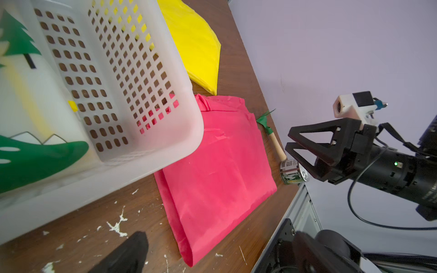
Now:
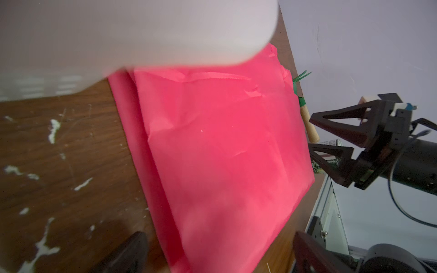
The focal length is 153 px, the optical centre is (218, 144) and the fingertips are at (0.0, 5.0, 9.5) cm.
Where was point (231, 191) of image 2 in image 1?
[206, 194]
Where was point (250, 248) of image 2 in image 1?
[216, 229]
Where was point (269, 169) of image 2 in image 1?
[232, 182]
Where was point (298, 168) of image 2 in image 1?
[255, 180]
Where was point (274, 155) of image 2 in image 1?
[236, 173]
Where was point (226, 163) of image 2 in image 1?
[202, 178]
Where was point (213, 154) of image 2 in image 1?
[195, 174]
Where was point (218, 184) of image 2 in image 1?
[199, 191]
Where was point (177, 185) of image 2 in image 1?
[177, 191]
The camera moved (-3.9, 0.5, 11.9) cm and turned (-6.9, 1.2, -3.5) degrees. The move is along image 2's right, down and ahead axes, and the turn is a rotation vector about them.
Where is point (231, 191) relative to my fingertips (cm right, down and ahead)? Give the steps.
In image 1: (206, 194)
Lens distortion: small
With the camera's turn undone = (206, 194) rotated by (6.9, -1.2, 3.5) degrees = (201, 173)
Disparity in x = 201 - 231 = -30 px
Pixels from centre = 201 - 218 = -17 px
Depth = (focal length * move right - pixels from centre * move ahead) / disparity = (153 * (-3.9) - (-17) * 11.9) / (-30) = (-596.7 - (-202.3)) / (-30) = -394.4 / (-30) = 13.1 cm
Right of the camera: about 1.1 cm
Down from the camera: about 3.8 cm
Offset = (right, down, depth) - fingertips = (1.1, 3.8, 13.1) - (0.0, 5.0, 9.5) = (1.1, -1.2, 3.6) cm
If I closed now, would that point be between the fingertips? no
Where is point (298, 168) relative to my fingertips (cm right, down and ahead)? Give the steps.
In image 1: (255, 180)
Lens distortion: small
With the camera's turn undone = (255, 180) rotated by (6.9, -1.2, 3.5) degrees = (249, 163)
Disparity in x = 249 - 298 = -49 px
Pixels from centre = 249 - 218 = 31 px
Depth = (focal length * move right - pixels from centre * move ahead) / disparity = (153 * (-3.9) - 31 * 11.9) / (-49) = (-596.7 - 368.9) / (-49) = -965.6 / (-49) = 19.7 cm
Right of the camera: about 10.4 cm
Down from the camera: about 2.8 cm
Offset = (right, down, depth) - fingertips = (10.4, 2.8, 19.7) - (0.0, 5.0, 9.5) = (10.4, -2.2, 10.2) cm
If I closed now, would that point be between the fingertips? no
